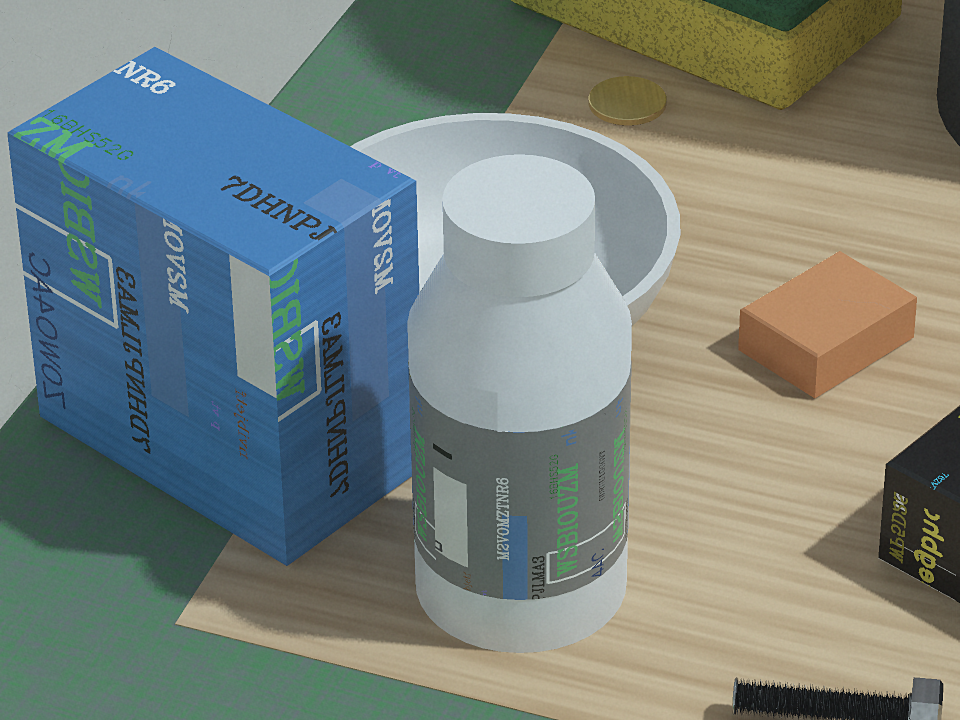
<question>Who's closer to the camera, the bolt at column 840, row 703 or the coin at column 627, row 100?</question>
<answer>the bolt</answer>
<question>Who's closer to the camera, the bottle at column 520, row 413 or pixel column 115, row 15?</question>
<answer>the bottle at column 520, row 413</answer>
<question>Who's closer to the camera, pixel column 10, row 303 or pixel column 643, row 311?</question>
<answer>pixel column 643, row 311</answer>
